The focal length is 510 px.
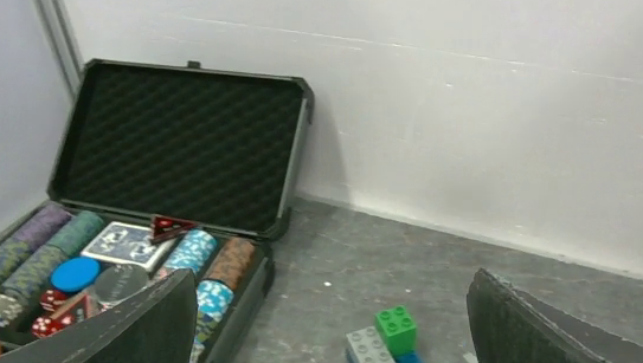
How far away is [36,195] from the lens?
0.86 m

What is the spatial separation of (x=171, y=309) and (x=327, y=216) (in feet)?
2.00

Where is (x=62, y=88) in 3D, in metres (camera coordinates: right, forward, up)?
(-0.428, 0.869, 0.153)

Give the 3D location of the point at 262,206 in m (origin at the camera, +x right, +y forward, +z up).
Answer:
(-0.073, 0.640, -0.032)

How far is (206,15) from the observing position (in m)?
0.71

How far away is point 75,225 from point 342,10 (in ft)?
1.37

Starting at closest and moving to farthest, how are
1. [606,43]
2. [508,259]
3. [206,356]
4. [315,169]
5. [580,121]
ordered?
[206,356] < [606,43] < [580,121] < [508,259] < [315,169]

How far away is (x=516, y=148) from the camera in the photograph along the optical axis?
2.051 ft

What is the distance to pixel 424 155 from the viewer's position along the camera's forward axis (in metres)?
0.68

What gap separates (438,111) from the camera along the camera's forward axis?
2.116 feet

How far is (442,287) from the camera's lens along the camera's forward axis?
24.06 inches

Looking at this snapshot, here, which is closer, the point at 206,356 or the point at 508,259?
the point at 206,356

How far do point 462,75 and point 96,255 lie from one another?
47.6cm

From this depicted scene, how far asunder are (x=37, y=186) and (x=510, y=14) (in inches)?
30.03

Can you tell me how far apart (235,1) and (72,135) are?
0.29 metres

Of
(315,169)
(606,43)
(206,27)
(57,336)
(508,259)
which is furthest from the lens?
(315,169)

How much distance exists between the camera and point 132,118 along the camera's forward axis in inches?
28.02

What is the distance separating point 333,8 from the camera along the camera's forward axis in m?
0.64

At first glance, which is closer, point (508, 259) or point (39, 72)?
point (508, 259)

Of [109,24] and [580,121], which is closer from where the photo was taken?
[580,121]

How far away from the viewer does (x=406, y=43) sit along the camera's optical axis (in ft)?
2.03

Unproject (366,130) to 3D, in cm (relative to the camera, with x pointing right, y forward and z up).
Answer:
(6.2, 70.2, 6.8)

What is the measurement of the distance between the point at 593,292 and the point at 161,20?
679mm
